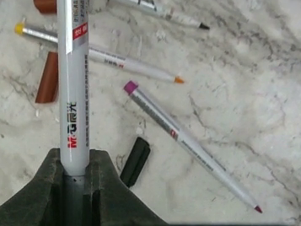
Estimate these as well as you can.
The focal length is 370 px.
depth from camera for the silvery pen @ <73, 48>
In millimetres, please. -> Approx. 116 millimetres.
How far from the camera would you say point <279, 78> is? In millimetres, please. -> Approx. 275 millimetres.
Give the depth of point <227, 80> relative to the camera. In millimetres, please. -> Approx. 277 millimetres.
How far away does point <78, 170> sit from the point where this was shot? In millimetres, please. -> Approx. 116 millimetres.
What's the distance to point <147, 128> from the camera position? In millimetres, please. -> Approx. 283 millimetres.
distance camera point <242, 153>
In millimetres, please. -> Approx. 280 millimetres.
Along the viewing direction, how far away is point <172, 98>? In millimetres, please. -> Approx. 279 millimetres.
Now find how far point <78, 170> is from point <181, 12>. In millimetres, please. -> Approx. 188 millimetres.
